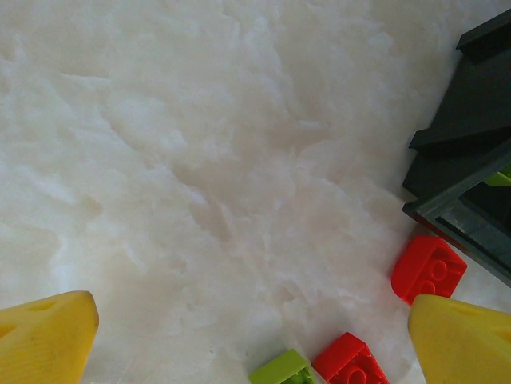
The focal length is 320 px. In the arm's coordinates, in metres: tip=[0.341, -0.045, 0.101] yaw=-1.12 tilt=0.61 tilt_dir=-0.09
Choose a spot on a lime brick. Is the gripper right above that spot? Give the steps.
Lime brick: at (279, 370)
Spot straight below the gripper: (198, 264)
Error right in the picture ≈ 0.043 m
Error up in the picture ≈ -0.058 m
Picture right, in the arm's axes = (cos(yaw), sin(yaw)) = (cos(-1.12), sin(-1.12)) = (0.436, -0.900)
Picture up, in the arm's axes = (-sin(yaw), cos(yaw)) = (0.900, 0.436)
Move = error right * picture right + error up * picture up = 0.043 * (0.436, -0.900) + (-0.058) * (0.900, 0.436) = (-0.033, -0.064) m
Target = tip + move = (0.341, -0.045) + (-0.033, -0.064) = (0.308, -0.109) m
Length of the move = sqrt((-0.033)^2 + (-0.064)^2) = 0.072 m
Lined up (within 0.02 m)? 0.072 >= 0.02, so no
